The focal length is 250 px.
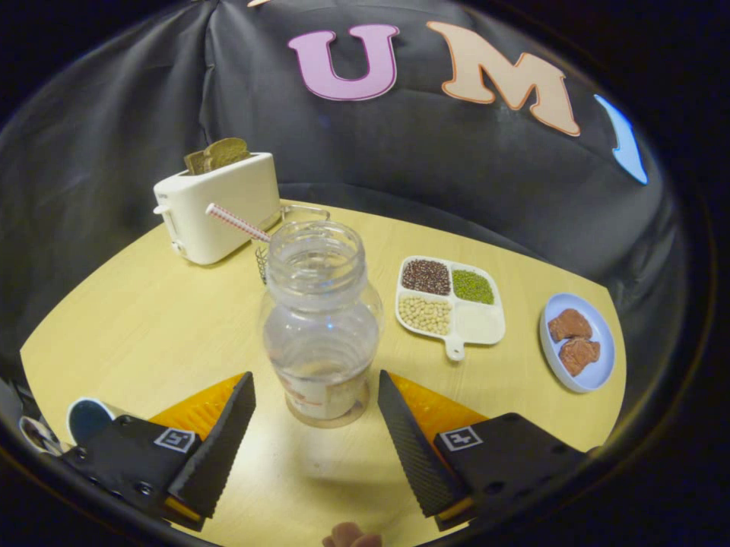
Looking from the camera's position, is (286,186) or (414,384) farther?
(286,186)

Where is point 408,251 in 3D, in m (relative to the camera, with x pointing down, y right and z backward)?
(-0.041, 0.072, -0.404)

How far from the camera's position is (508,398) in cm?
21.5

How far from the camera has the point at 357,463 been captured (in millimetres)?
165

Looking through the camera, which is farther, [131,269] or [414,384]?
[131,269]

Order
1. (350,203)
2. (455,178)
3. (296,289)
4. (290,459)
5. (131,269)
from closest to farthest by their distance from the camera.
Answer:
(296,289)
(290,459)
(131,269)
(455,178)
(350,203)

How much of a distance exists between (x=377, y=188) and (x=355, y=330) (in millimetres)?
576

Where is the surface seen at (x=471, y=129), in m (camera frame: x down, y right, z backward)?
(-0.346, 0.241, -0.406)

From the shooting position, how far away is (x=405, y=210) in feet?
2.026

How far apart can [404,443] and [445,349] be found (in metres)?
0.191

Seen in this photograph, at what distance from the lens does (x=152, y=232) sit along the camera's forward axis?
44.9 centimetres

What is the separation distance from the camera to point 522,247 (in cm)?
52.6

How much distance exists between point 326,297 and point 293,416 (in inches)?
7.48

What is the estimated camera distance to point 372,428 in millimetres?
194

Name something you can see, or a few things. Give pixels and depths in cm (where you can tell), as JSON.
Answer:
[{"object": "red-and-white striped straw", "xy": [236, 222], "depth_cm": 23.3}, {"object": "glass cup", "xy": [296, 216]}, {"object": "blue plate", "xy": [581, 342]}, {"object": "blue-lined mug", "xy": [90, 418]}, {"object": "wooden table", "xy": [151, 327], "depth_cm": 25.7}]

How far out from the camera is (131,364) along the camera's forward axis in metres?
0.204

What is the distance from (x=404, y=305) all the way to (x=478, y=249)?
230 mm

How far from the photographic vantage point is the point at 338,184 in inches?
25.57
